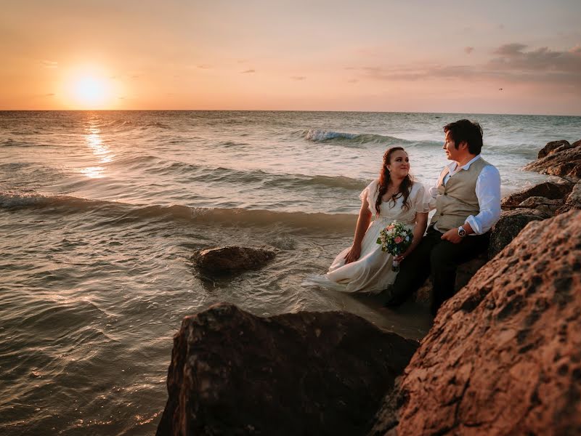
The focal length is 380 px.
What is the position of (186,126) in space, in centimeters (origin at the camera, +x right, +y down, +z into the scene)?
(-1327, -1162, 4857)

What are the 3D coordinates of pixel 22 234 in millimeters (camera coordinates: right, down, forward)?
(-5923, 360, 8420)

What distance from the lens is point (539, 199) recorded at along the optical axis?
582 centimetres

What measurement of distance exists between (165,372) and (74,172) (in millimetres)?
14828

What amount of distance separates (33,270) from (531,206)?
802cm

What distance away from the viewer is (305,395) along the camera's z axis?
227cm

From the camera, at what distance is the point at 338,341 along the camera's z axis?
263cm

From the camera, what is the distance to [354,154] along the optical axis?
77.3 ft

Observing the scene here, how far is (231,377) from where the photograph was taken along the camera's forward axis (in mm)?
2147

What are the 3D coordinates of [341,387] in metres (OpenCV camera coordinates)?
(0.32, 1.07, 2.39)

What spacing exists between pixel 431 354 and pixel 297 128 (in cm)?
4404

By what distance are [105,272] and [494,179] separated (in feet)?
19.7

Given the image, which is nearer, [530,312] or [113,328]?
[530,312]

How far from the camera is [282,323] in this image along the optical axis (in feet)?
8.54

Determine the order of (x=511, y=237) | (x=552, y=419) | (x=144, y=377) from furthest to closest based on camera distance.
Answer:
(x=511, y=237) > (x=144, y=377) > (x=552, y=419)

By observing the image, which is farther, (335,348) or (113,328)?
(113,328)

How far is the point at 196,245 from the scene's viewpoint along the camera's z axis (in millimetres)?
8018

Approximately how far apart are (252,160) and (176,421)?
17.7 metres

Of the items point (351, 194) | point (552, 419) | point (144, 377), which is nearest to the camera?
point (552, 419)

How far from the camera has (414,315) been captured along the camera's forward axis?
506cm

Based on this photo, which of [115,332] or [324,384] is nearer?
[324,384]

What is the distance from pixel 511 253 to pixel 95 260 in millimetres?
6823

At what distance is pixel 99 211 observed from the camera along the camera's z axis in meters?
10.3
